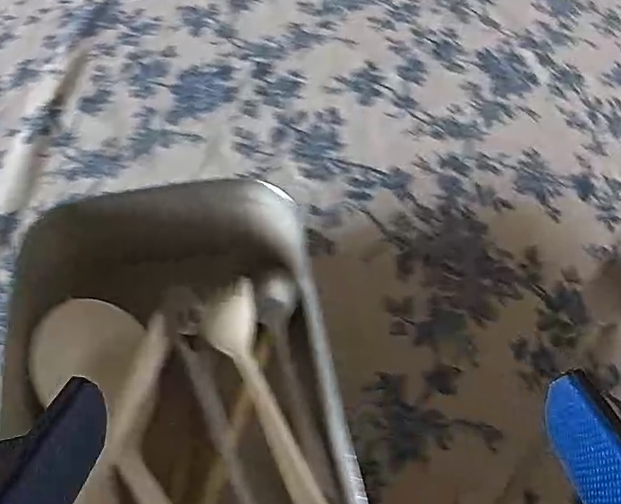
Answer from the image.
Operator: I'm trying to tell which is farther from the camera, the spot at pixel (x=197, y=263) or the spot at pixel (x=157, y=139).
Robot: the spot at pixel (x=157, y=139)
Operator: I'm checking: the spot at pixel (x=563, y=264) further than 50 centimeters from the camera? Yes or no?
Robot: no
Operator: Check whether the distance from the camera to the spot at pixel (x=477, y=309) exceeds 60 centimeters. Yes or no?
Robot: no
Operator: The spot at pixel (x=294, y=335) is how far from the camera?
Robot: 24.8 centimeters
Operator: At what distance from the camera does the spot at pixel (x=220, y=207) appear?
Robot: 24.2 centimeters
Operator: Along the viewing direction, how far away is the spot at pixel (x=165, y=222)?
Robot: 24.4 centimeters
